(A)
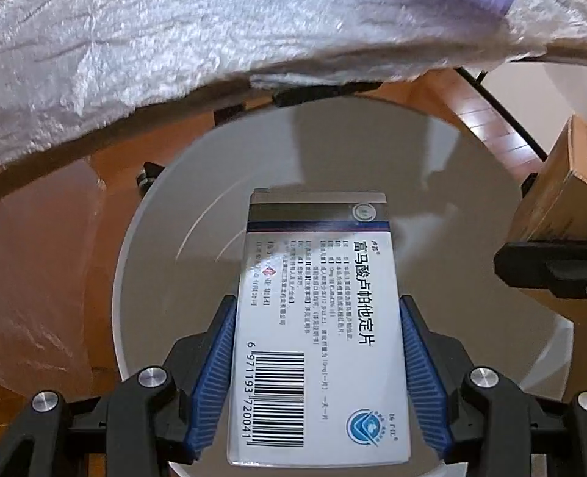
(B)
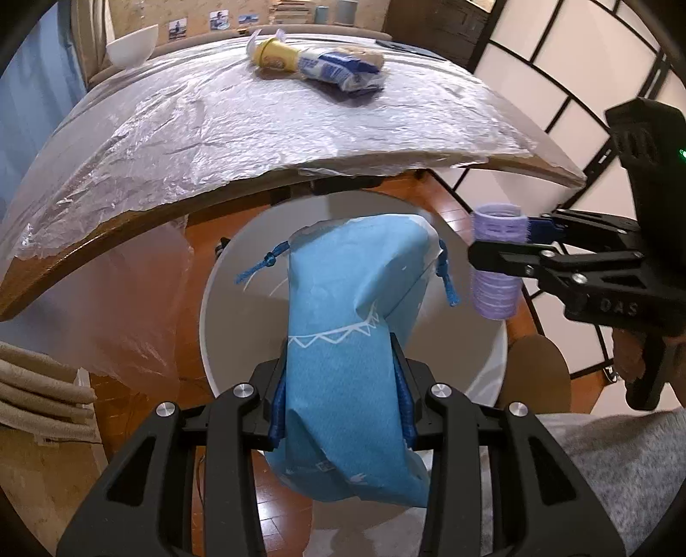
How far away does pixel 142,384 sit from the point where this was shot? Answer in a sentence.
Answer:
In this image, the depth of pixel 142,384 is roughly 37.3 cm.
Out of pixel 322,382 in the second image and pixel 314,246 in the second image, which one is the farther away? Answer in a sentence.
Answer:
Of pixel 322,382 in the second image and pixel 314,246 in the second image, the one sitting further away is pixel 314,246 in the second image.
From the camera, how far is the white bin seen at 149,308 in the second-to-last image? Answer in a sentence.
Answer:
In camera coordinates, the white bin seen at 149,308 in the second-to-last image has a depth of 18.1 cm.
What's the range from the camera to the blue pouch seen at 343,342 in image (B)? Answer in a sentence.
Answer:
Along the camera's viewing axis, the blue pouch seen at 343,342 in image (B) is 8.2 cm out.
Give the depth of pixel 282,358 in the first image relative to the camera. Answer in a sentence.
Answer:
The camera sees pixel 282,358 in the first image at a depth of 10.0 cm.
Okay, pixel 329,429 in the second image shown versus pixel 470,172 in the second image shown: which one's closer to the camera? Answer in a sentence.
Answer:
For pixel 329,429 in the second image shown versus pixel 470,172 in the second image shown, closer to the camera is pixel 329,429 in the second image shown.
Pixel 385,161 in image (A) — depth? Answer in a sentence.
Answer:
The picture puts pixel 385,161 in image (A) at a depth of 24.1 cm.
